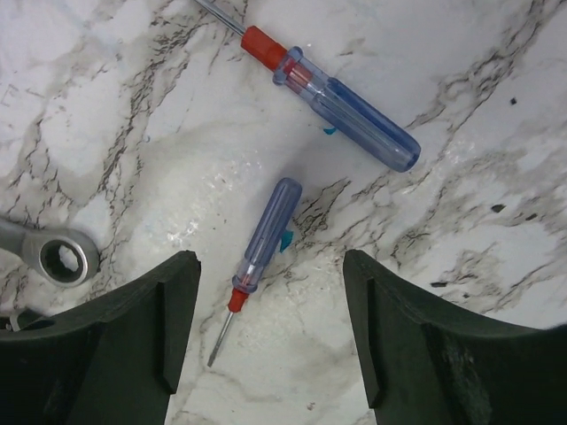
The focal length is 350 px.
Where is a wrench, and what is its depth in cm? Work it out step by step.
Position in the image: (38, 247)
Edges: (43, 277), (51, 230)
Size in the image = sqrt((51 - 43)^2 + (277 - 230)^2) = 48 px
Real size: about 3.1 cm
Distance = focal length * real size / size in the image = 350 * 3.1 / 48 = 22.6 cm
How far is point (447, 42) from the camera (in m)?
0.169
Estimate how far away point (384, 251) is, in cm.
19.9
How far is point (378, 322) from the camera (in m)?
0.099
